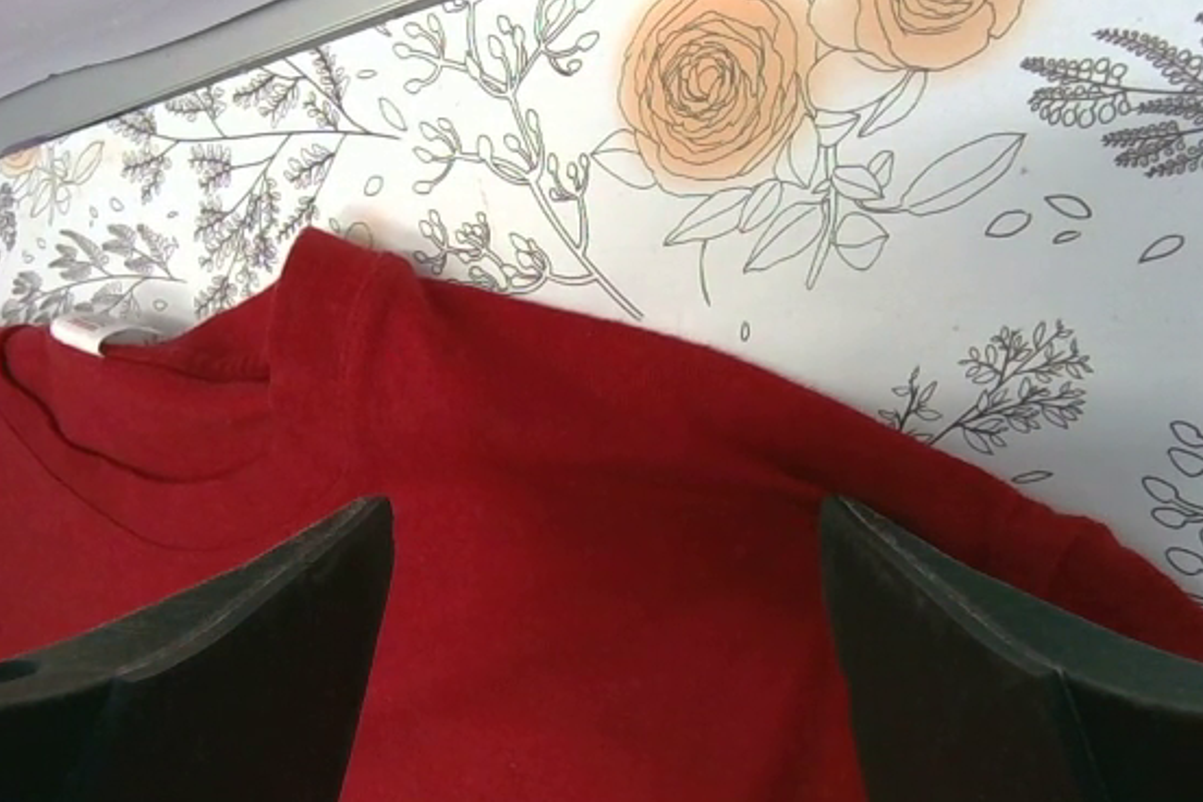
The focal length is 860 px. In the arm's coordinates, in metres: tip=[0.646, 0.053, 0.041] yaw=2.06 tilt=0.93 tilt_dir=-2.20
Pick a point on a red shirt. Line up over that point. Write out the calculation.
Red shirt: pixel (604, 728)
Spot straight below the gripper: (657, 499)
Error right in the image ≈ -0.012 m
Error up in the image ≈ -0.049 m
Image right, in the arm's axes = (cos(yaw), sin(yaw)) = (cos(2.06), sin(2.06)) = (-0.470, 0.883)
Image up, in the arm's axes = (-sin(yaw), cos(yaw)) = (-0.883, -0.470)
Move = error right × image right + error up × image up = -0.012 × (-0.470, 0.883) + (-0.049) × (-0.883, -0.470) = (0.049, 0.012) m
Target = tip + move = (0.646, 0.053) + (0.049, 0.012) = (0.695, 0.065) m
Length of the move = √(0.049² + 0.012²) = 0.050 m
Lined up before moving (within 0.02 m)? 0.050 ≥ 0.02, so no
